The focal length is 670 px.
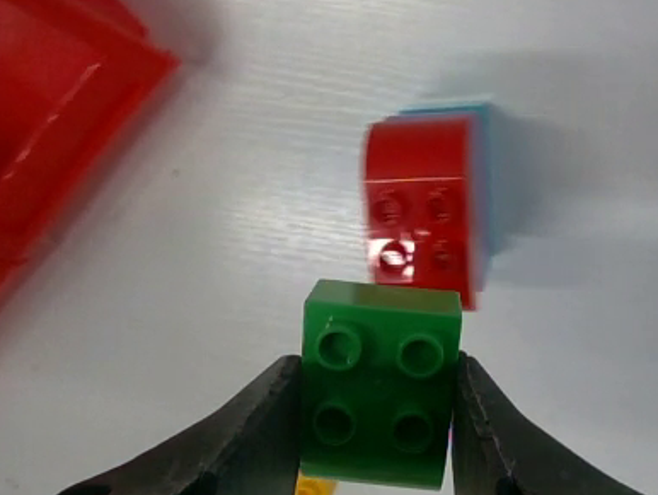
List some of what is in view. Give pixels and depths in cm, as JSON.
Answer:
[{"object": "red-and-blue cube", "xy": [430, 207], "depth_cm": 19.8}, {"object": "green lego", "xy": [380, 383], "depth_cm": 13.7}]

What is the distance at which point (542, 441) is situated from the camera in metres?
0.093

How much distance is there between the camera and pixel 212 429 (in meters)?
0.102

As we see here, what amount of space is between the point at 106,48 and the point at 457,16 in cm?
12.8

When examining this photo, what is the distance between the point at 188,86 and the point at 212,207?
5.2 cm

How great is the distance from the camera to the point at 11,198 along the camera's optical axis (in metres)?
0.285

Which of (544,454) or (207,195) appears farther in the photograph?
(207,195)

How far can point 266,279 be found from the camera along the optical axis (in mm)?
308

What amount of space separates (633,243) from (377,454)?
0.546 ft

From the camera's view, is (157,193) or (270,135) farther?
(157,193)

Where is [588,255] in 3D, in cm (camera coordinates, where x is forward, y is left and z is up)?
(26.2, -10.5, -0.3)

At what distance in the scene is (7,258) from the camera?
30.7 centimetres

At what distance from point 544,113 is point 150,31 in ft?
0.536

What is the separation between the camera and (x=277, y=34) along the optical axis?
274 millimetres

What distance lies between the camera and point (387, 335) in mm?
137

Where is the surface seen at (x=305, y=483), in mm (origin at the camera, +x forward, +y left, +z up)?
(287, 10, -103)

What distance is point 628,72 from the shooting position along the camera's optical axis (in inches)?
9.43

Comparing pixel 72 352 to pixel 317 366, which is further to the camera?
pixel 72 352
